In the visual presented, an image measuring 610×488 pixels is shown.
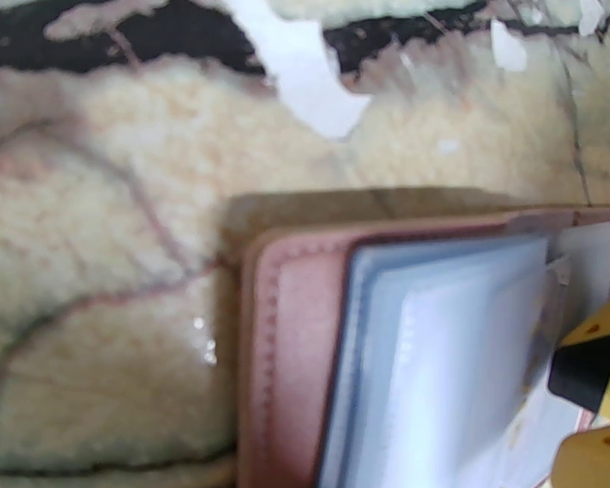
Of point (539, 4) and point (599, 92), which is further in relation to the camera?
point (599, 92)

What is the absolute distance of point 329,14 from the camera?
0.239ft

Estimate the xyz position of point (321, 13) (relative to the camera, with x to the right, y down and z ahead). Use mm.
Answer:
(2, -36, 72)

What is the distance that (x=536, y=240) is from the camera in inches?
4.07

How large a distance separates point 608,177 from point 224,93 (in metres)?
0.138

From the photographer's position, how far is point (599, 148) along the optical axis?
138mm

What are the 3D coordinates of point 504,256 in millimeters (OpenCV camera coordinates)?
(39, 2, 93)

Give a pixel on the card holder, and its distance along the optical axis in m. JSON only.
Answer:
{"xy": [277, 360], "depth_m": 0.073}

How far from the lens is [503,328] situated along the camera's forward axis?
0.326ft

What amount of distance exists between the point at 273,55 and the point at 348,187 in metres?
0.025

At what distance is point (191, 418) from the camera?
73 millimetres

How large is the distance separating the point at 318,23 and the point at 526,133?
6.4 centimetres

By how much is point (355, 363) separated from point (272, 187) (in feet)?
0.099

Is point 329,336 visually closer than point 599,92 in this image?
Yes

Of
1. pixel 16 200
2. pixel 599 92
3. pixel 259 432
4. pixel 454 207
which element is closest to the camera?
pixel 16 200

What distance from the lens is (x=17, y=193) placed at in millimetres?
53

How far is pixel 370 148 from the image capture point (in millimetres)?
83

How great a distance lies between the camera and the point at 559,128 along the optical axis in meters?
0.119
